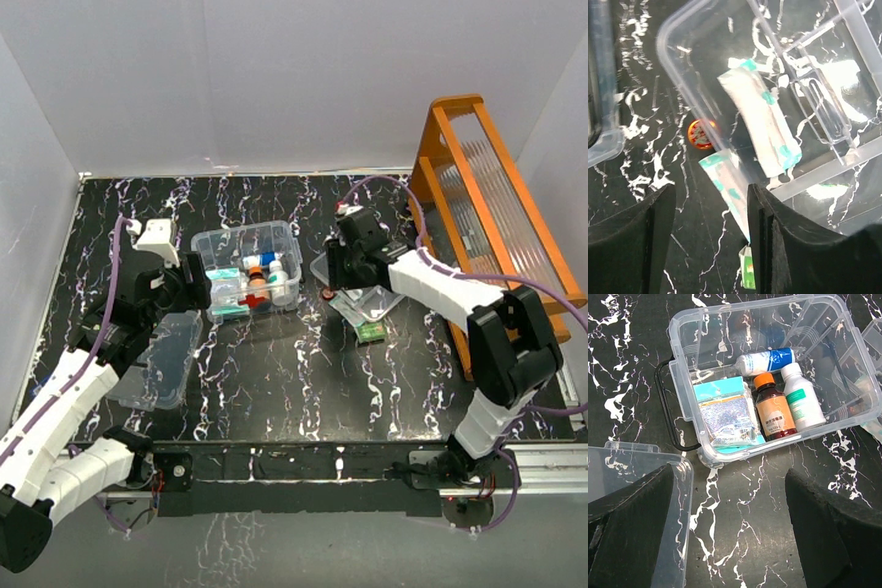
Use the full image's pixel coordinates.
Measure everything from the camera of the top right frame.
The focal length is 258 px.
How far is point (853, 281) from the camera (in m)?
0.041
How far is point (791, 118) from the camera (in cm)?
19.7
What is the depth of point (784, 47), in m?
0.185
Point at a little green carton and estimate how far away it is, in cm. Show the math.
Pixel: (746, 269)
Opposite edges: (744, 246), (749, 289)
Size in pixels = √((749 - 744)² + (289 - 246)²) = 43 px
Physical size ≈ 3.6 cm
Distance from the camera = focal length · physical size / size in pixels = 258 · 3.6 / 43 = 21.6 cm
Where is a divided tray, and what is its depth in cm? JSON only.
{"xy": [881, 98], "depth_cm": 18.3}
